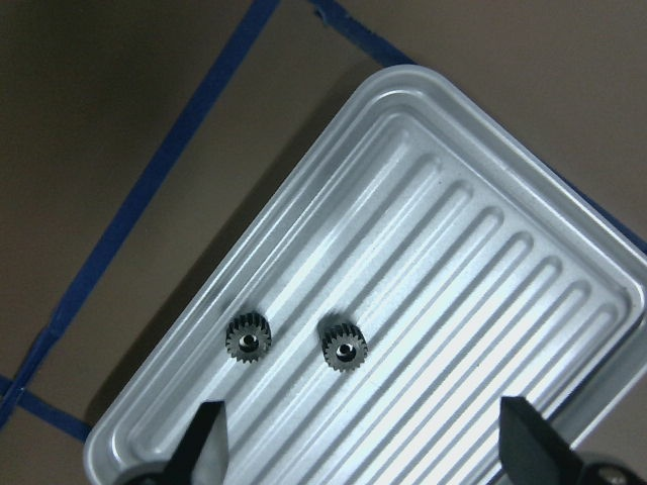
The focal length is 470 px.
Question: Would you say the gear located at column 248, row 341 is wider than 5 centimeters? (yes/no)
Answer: No

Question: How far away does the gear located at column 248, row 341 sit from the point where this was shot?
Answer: Approximately 226 millimeters

